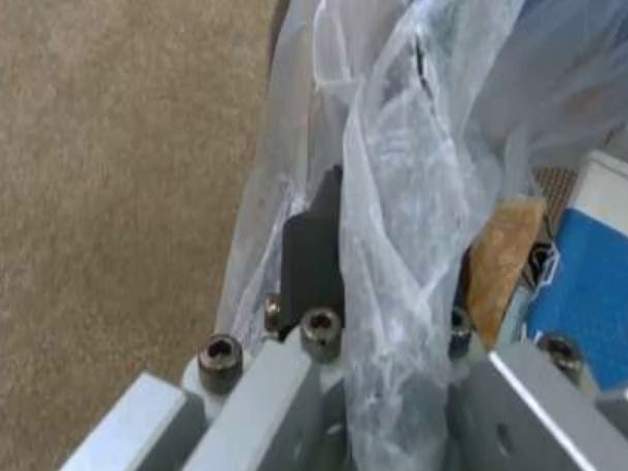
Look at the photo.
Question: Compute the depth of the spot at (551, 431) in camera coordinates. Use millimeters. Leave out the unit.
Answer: 73

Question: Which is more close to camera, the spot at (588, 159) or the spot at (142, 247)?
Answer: spot at (588, 159)

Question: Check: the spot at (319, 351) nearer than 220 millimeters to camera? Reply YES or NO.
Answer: YES

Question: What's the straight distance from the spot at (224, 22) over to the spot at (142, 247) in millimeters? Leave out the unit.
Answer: 227

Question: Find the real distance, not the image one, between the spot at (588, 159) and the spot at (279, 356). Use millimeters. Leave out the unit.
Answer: 194

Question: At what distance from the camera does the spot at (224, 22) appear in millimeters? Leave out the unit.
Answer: 540

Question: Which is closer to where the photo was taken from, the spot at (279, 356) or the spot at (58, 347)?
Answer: spot at (279, 356)

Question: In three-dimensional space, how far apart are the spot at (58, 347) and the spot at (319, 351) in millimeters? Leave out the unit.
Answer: 325

